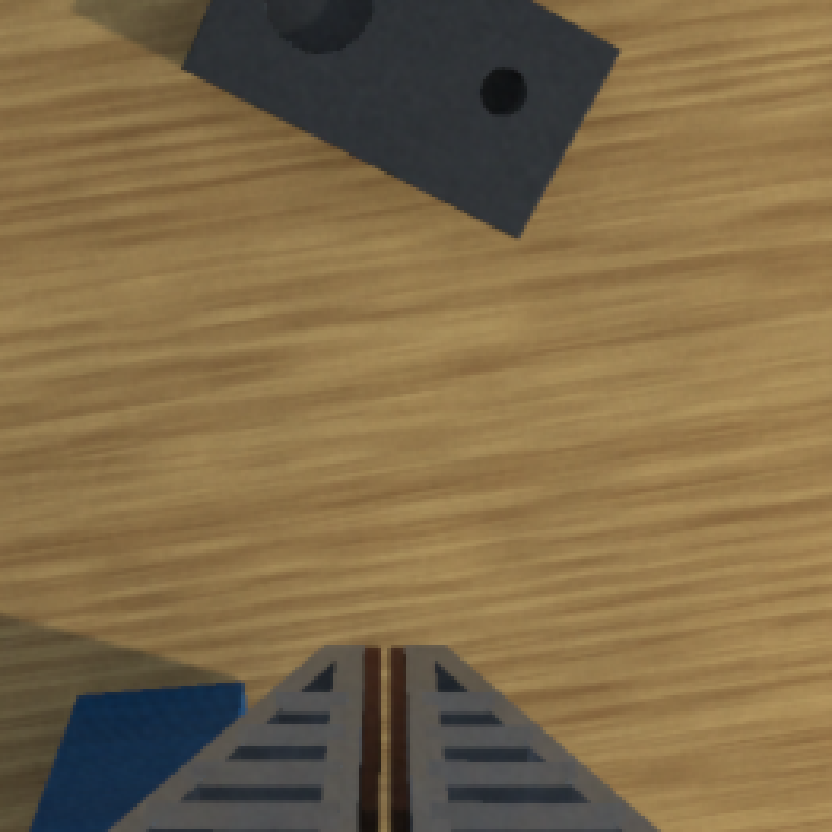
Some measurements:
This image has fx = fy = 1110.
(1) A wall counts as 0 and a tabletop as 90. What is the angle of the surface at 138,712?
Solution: 0°
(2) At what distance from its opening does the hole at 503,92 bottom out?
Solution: 7 mm
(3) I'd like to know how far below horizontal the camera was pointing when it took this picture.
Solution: 70°
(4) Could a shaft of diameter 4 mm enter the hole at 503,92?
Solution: Yep
